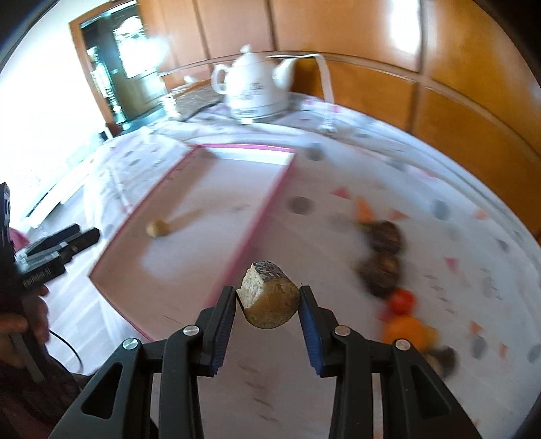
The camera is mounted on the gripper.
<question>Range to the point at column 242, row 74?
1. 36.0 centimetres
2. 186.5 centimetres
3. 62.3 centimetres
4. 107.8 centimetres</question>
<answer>1. 36.0 centimetres</answer>
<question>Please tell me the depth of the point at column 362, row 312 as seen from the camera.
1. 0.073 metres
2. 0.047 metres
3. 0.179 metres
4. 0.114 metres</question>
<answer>3. 0.179 metres</answer>
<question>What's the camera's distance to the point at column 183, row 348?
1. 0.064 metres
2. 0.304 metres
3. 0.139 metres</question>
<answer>1. 0.064 metres</answer>
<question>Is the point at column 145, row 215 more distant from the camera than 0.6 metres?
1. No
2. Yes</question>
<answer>1. No</answer>
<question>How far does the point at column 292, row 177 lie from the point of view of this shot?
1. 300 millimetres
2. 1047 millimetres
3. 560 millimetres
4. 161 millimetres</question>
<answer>1. 300 millimetres</answer>
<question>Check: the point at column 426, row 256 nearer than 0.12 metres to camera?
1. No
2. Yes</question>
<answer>1. No</answer>
